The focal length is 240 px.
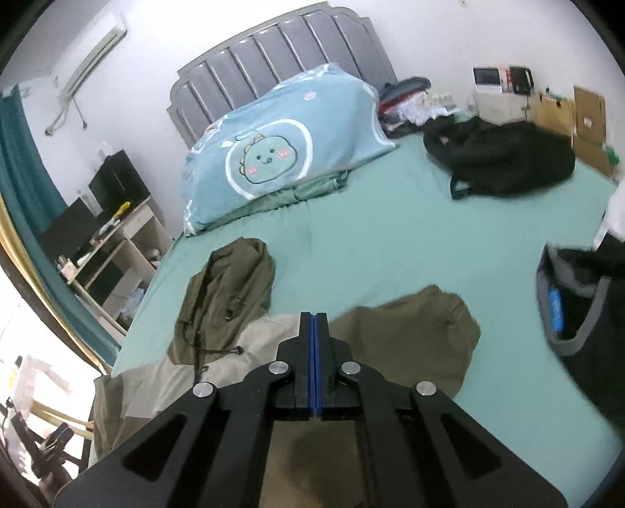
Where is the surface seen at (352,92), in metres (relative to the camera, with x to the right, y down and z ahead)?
(0.141, -0.591, 0.706)

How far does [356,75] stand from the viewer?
1128 mm

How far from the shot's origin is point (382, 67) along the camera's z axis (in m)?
1.08

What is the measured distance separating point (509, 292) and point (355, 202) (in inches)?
16.00

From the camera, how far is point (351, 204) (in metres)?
0.57

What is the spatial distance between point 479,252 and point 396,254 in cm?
14.1

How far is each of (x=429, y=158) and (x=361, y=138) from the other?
0.24 m

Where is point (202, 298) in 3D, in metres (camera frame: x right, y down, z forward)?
(-0.233, 0.085, 0.473)

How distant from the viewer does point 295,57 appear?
104.9cm

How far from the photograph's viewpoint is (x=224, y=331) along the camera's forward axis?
0.38m

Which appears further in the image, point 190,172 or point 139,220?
point 139,220

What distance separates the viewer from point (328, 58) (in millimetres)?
1060

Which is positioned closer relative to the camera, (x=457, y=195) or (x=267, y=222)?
(x=457, y=195)

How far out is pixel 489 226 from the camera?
1.083 ft

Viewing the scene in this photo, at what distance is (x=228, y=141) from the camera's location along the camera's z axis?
2.605 ft

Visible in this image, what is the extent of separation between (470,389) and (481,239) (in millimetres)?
241

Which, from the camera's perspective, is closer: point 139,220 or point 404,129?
point 404,129

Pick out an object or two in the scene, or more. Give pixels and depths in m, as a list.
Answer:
- dinosaur-print blanket [281, 152]: 0.696 m
- green bed [391, 219]: 0.461 m
